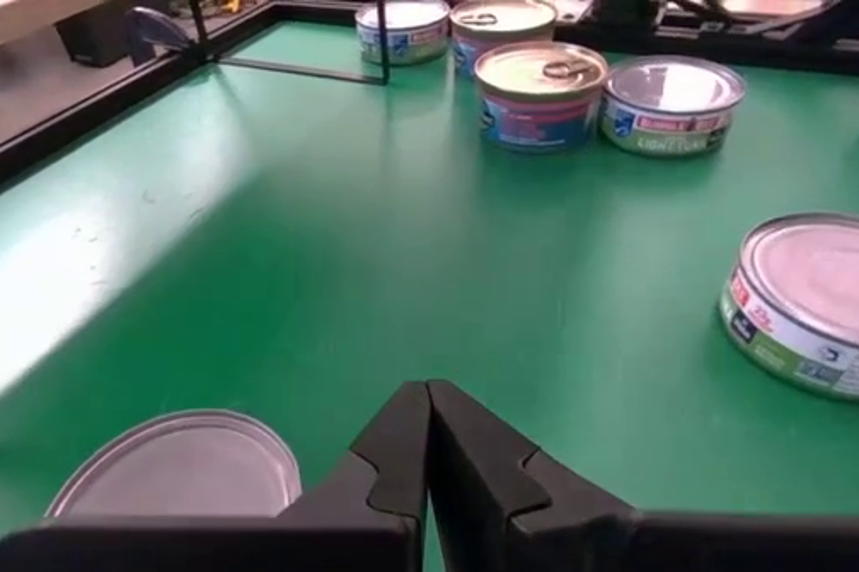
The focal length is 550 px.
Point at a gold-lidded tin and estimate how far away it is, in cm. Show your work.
Pixel: (546, 89)
Endpoints: (481, 96), (599, 96)
Apparent span = 599 − 481 = 118 px
Physical span ≈ 7.5 cm
Depth = focal length × physical span / apparent span = 550 × 7.5 / 118 = 35.0 cm
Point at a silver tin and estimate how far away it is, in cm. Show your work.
Pixel: (670, 102)
Endpoints: (604, 94), (731, 118)
Apparent span = √((731 − 604)² + (118 − 94)²) = 129 px
Physical span ≈ 7.7 cm
Depth = focal length × physical span / apparent span = 550 × 7.7 / 129 = 32.8 cm
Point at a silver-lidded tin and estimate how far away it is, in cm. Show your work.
Pixel: (181, 469)
Endpoints: (82, 464), (296, 462)
Apparent span = √((296 − 82)² + (464 − 462)²) = 214 px
Physical span ≈ 7.2 cm
Depth = focal length × physical span / apparent span = 550 × 7.2 / 214 = 18.5 cm
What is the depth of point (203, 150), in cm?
41.5
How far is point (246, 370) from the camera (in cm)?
25.4
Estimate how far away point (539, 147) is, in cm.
36.4
